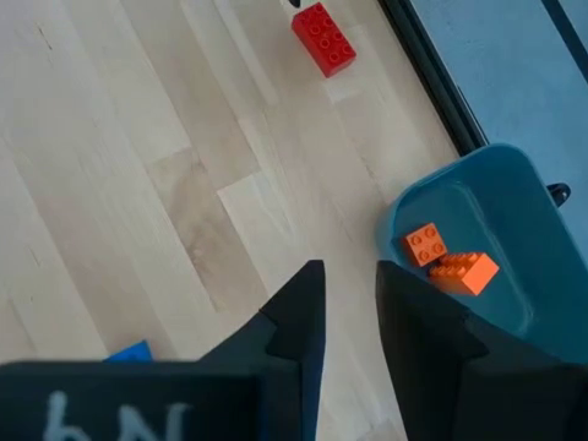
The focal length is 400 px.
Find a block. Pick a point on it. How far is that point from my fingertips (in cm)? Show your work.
Where the fingertips would meet: at (342, 289), depth ≈ 10.9 cm
Block: at (314, 26), depth ≈ 38.3 cm
Ahead = object depth - fingertip depth = 38.3 - 10.9 = 27.4 cm
Right of the fingertips ≈ 0.0 cm
Down from the fingertips ≈ -20.7 cm
Total distance = √(ahead² + right² + down²) = √(27.4² + 0.0² + (-20.7)²) = 34.3 cm
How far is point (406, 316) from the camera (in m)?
0.081
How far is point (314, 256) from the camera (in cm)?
37.8
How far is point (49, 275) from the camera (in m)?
0.330
